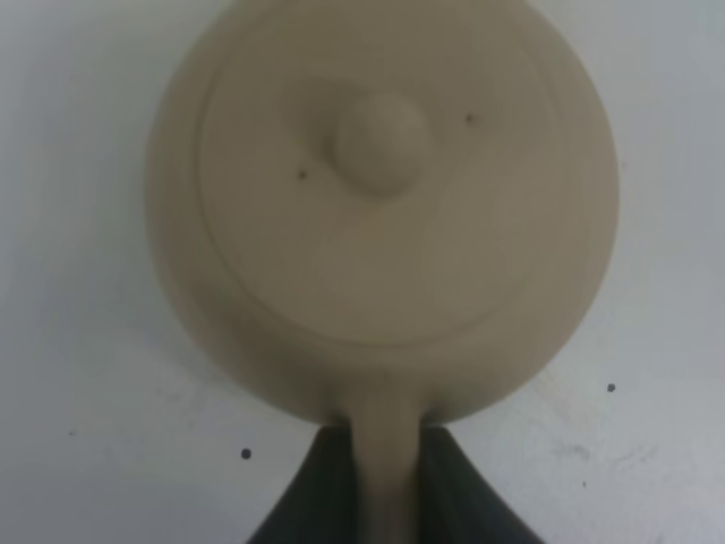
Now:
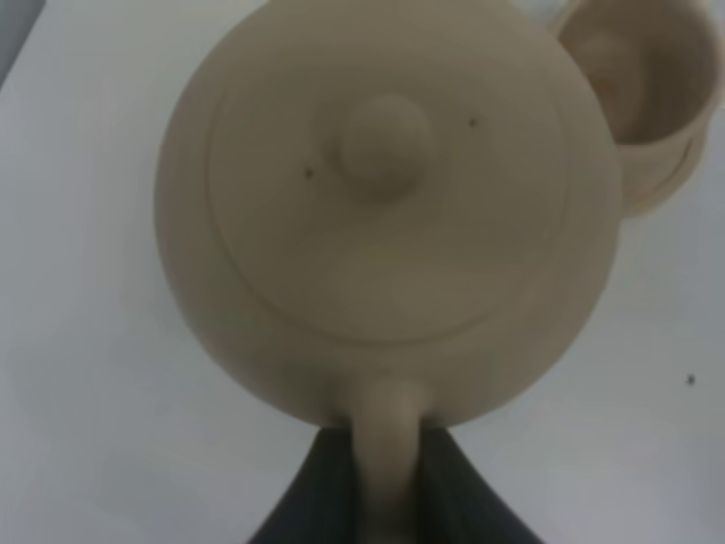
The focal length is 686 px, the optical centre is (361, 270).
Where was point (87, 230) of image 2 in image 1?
out of view
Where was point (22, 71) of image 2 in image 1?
out of view
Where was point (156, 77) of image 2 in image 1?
out of view
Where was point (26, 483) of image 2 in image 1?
out of view
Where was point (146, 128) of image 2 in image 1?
out of view
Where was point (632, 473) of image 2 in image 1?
out of view
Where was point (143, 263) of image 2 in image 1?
out of view
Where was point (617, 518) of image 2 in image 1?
out of view
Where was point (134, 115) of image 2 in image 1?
out of view
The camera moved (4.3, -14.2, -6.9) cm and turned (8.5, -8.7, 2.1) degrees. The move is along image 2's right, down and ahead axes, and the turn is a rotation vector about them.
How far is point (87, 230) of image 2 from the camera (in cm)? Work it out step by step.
Same point in image 1: out of view, so can't triangulate
Depth ≈ 28.0 cm
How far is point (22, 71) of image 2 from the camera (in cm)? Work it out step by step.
Same point in image 1: out of view, so can't triangulate
Depth ≈ 28.1 cm
